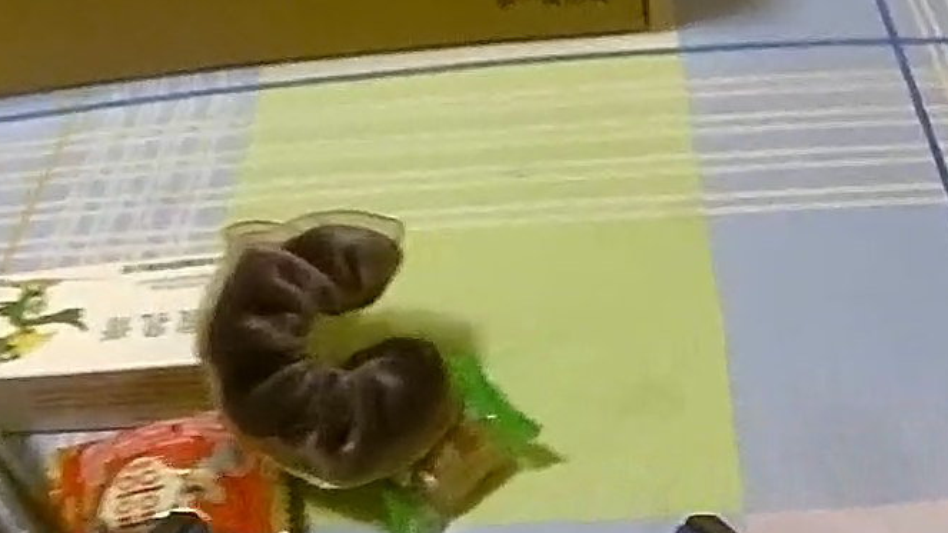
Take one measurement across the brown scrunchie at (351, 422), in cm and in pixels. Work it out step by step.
Physical span ≈ 5.7 cm
Edges: (288, 239), (362, 484)
Span in pixels = √((362 - 288)² + (484 - 239)²) = 256 px
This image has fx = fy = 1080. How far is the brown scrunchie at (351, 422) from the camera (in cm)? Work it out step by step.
Distance = focal length × physical span / span in pixels = 1080 × 5.7 / 256 = 24.0 cm
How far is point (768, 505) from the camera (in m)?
0.24
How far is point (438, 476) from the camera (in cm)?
24.6
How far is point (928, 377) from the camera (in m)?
0.25
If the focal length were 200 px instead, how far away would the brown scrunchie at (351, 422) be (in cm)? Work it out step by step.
Distance = focal length × physical span / span in pixels = 200 × 5.7 / 256 = 4.5 cm
